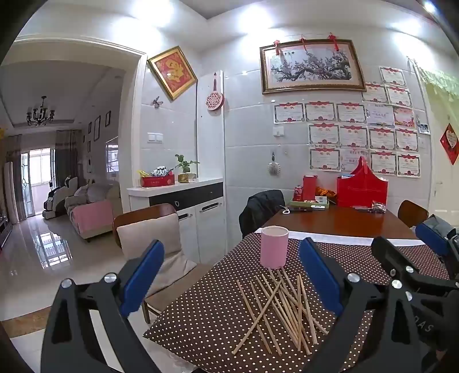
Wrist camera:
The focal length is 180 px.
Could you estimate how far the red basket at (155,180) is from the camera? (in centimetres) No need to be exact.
The distance between the lens and the red basket at (155,180) is 123 cm.
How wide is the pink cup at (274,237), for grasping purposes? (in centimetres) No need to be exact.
The pink cup at (274,237) measures 8 cm across.
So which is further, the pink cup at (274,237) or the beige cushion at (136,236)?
Given the pink cup at (274,237) and the beige cushion at (136,236), the farther one from the lens is the beige cushion.
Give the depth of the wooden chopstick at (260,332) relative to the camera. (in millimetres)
The camera sees the wooden chopstick at (260,332) at a depth of 256 mm.
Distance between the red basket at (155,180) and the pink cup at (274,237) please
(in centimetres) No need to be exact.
A string stretched from the red basket at (155,180) to the pink cup at (274,237) would measure 104 cm.
